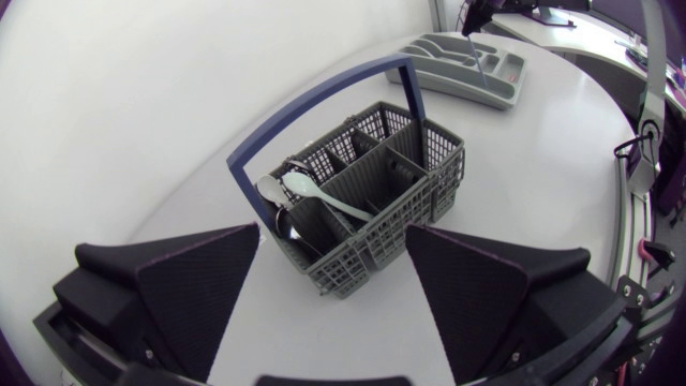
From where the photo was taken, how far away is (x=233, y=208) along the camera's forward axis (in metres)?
0.465

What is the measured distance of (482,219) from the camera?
28.9 cm

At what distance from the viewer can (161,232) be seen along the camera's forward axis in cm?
49.5

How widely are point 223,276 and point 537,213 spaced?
381 millimetres

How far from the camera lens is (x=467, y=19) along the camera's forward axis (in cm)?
32.3

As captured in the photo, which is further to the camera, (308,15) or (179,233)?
(308,15)

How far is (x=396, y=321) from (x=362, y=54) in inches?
32.71

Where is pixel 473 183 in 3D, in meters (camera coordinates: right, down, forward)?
(0.216, 0.014, 0.331)

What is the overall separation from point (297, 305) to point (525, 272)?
1.029ft

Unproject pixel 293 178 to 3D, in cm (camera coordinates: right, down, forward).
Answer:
(-3.9, 0.3, 23.6)

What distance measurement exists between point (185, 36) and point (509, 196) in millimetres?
773

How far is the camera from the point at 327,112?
0.594 m

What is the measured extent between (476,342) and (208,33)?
0.728 m

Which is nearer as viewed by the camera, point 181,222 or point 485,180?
point 485,180

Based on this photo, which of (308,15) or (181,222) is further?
(308,15)

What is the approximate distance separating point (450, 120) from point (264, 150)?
0.424m

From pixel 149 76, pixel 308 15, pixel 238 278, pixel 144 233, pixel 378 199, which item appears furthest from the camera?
pixel 308 15

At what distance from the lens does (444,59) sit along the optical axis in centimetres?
60.6

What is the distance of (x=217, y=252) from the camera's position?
0.070 meters

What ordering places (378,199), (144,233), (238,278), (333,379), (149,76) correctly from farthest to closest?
(144,233) > (149,76) > (378,199) > (333,379) > (238,278)

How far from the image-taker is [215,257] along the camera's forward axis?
6.9 cm

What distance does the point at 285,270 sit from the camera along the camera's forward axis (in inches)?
13.24

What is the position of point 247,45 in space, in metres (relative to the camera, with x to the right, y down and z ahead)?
(-0.246, -0.371, 0.595)
